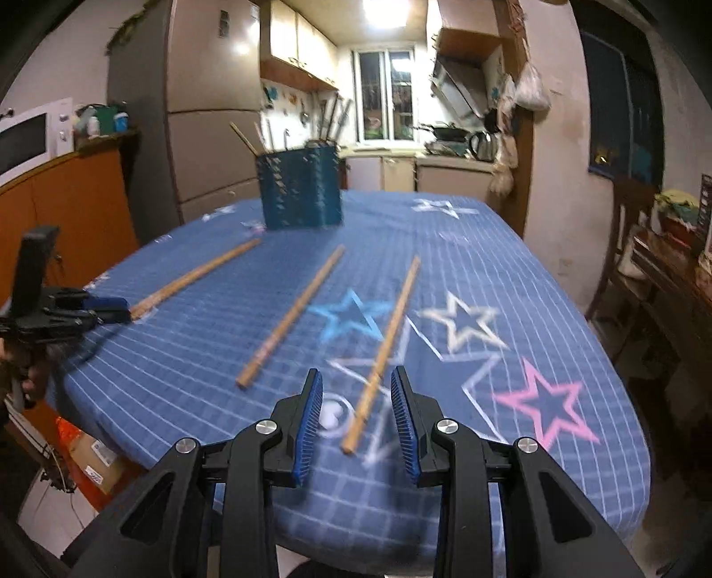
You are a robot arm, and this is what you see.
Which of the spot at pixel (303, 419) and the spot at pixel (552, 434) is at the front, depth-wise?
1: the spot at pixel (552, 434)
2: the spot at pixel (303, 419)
2
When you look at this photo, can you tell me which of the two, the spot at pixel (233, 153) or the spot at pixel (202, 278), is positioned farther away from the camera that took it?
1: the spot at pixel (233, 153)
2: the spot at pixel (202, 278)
1
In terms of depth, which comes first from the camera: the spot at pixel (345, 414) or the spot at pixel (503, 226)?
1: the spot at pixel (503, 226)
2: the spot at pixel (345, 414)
2
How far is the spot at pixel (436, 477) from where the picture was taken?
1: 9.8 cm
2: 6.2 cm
2
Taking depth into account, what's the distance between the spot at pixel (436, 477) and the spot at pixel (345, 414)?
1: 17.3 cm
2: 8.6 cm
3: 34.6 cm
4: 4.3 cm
2
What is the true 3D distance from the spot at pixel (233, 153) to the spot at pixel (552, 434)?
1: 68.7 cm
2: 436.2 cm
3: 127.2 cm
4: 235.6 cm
3
